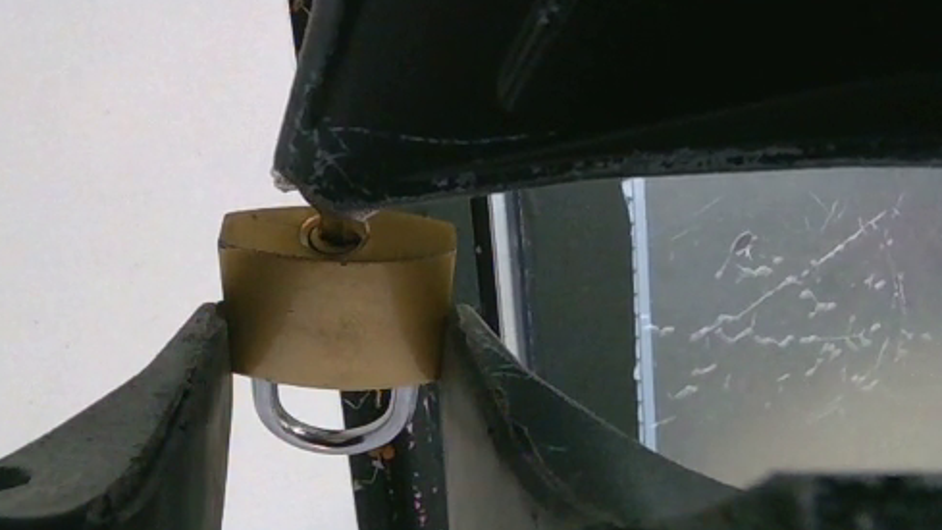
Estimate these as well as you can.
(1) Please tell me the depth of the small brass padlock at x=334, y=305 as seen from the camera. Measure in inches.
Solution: 5.0 in
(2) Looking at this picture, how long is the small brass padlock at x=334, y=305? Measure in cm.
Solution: 3.6 cm
